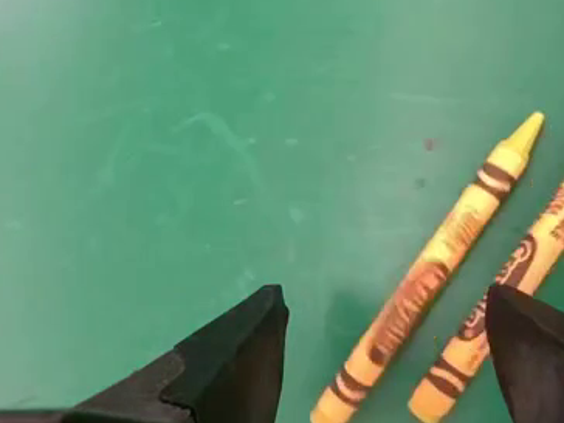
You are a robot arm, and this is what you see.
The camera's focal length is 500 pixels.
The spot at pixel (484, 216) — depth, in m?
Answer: About 0.116 m from the camera.
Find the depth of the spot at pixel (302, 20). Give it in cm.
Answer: Roughly 15.1 cm.
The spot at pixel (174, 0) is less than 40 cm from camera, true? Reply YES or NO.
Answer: YES
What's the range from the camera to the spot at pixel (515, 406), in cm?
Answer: It's about 8.7 cm away.
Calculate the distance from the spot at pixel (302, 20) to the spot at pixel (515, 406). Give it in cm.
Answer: Just about 11.9 cm.
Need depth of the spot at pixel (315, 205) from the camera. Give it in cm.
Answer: 14.1 cm, roughly.
